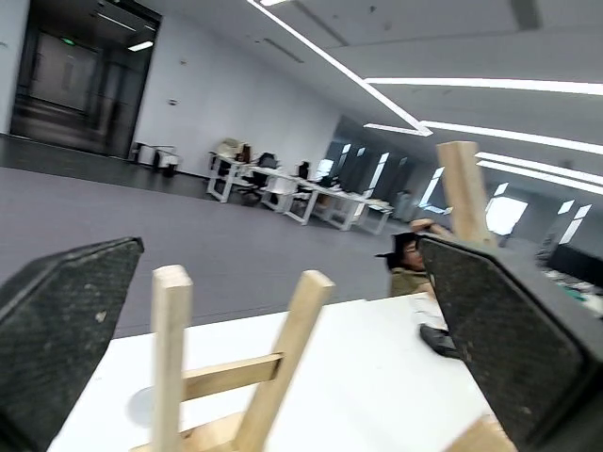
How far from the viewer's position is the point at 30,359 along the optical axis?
66 mm

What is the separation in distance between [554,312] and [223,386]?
0.780ft

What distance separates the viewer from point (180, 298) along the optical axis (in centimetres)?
17.3

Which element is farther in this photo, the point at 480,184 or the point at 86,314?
the point at 480,184

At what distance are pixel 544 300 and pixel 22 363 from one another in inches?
4.68

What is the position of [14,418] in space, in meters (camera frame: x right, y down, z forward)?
(-0.065, 0.041, 0.063)

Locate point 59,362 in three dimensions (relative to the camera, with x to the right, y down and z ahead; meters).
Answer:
(-0.062, 0.032, 0.073)

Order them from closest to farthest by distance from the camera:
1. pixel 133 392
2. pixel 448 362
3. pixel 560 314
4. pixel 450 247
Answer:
1. pixel 560 314
2. pixel 450 247
3. pixel 133 392
4. pixel 448 362

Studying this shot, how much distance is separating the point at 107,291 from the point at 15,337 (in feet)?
0.090

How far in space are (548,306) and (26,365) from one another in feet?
0.391

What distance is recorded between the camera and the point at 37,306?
0.067 metres

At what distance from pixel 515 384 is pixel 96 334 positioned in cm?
11.4

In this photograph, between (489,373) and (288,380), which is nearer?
(489,373)

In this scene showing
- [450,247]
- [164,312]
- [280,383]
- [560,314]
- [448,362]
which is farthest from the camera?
[448,362]

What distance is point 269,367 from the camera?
0.263 meters

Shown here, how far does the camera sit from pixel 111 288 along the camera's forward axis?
3.58 inches

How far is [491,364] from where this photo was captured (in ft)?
0.245

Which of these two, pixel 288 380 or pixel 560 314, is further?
pixel 288 380

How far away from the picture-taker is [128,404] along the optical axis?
0.361 metres

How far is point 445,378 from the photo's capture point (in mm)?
647

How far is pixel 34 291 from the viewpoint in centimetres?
6.7

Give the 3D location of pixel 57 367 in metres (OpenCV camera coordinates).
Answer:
(-0.062, 0.033, 0.073)

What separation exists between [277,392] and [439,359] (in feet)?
2.002
